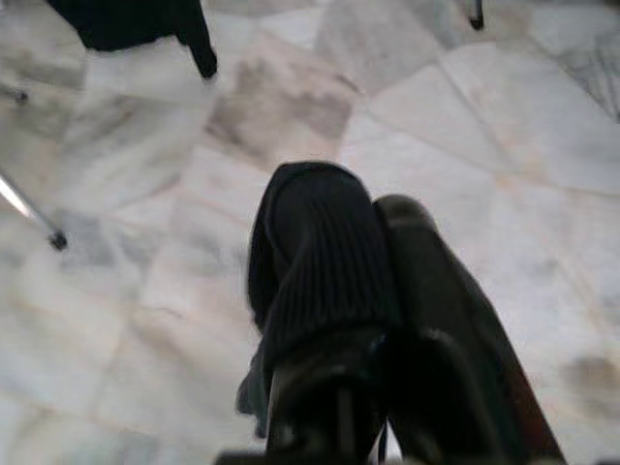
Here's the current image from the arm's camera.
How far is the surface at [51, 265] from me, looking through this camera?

Estimated at 800 millimeters.

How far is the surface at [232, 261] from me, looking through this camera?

Estimated at 771 millimeters.

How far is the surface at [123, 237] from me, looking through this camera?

Estimated at 806 millimeters.

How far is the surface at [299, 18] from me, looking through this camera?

Estimated at 1004 millimeters.

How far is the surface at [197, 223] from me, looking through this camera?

Estimated at 807 millimeters.

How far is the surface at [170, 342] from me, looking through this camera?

Estimated at 717 millimeters.

